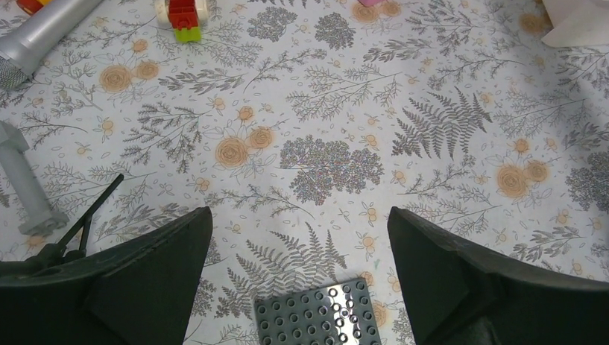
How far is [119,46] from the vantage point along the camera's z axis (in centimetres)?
42.4

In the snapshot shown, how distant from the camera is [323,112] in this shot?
16.70 inches

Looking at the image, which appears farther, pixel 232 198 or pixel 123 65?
pixel 123 65

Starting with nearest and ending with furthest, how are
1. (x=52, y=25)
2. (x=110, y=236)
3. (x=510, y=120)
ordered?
(x=110, y=236) → (x=52, y=25) → (x=510, y=120)

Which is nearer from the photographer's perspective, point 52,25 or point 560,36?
point 52,25

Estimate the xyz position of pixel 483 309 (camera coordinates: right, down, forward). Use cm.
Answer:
(4.0, 3.1, 7.1)

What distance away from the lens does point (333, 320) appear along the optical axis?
0.348 m

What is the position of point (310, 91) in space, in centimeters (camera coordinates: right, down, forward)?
(0.8, -10.9, 43.1)

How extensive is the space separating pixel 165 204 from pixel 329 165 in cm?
20.3

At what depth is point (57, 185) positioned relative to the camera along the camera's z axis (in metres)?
0.368

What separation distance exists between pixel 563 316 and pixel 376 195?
13.87 inches

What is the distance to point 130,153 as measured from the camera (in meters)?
0.387

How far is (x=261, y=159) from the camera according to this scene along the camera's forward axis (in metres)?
0.399

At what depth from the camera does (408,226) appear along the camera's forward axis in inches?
4.75

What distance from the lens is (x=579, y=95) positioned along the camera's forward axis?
46.8 centimetres

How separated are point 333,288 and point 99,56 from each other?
0.419 meters

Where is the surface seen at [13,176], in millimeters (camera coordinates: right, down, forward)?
(-317, 4, 344)

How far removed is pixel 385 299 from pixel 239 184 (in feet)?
0.712

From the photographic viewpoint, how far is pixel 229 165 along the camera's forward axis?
1.291 feet

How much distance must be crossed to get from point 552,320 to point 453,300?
34mm

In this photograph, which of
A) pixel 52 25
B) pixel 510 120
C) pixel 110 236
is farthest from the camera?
pixel 510 120

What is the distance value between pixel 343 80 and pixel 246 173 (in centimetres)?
18.5

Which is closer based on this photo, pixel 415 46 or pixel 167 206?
pixel 167 206
